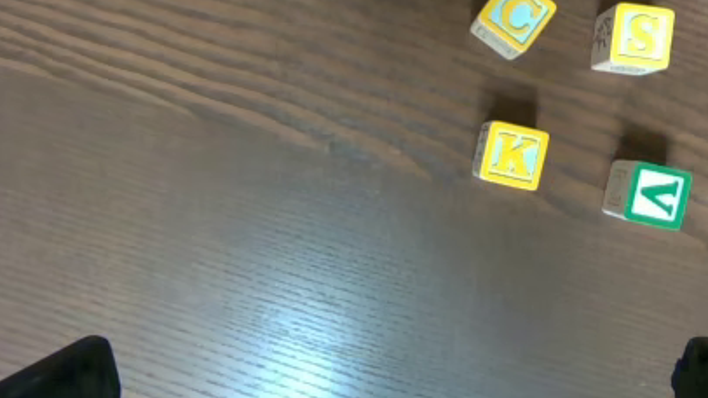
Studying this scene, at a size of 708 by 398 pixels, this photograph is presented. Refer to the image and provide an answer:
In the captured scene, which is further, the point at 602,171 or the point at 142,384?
the point at 142,384

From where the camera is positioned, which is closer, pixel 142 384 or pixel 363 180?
pixel 363 180

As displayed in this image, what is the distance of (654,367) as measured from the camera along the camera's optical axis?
316 mm

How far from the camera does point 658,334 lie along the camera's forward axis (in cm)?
31.4

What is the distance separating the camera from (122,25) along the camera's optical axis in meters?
0.319

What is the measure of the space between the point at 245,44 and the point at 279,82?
0.029m

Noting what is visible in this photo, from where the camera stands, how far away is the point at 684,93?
300 millimetres

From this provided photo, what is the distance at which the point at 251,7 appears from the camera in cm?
31.2

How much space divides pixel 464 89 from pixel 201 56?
0.147m

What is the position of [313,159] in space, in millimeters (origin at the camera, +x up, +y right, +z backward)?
(22, -22, -318)

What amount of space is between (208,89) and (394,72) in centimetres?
10.4

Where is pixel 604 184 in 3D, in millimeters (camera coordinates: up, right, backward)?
(8, 140, -308)

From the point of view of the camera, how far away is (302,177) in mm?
320

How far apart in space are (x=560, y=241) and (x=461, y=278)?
59 millimetres

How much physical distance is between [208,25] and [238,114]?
0.170 feet

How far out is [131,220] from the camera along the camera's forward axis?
0.329m

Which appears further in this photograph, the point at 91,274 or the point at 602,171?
the point at 91,274

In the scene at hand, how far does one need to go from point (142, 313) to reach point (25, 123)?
0.412ft

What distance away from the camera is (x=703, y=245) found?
1.008 ft

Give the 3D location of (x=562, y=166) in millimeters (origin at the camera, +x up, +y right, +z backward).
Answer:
(18, 116, -309)

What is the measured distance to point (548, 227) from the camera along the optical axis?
0.312 m
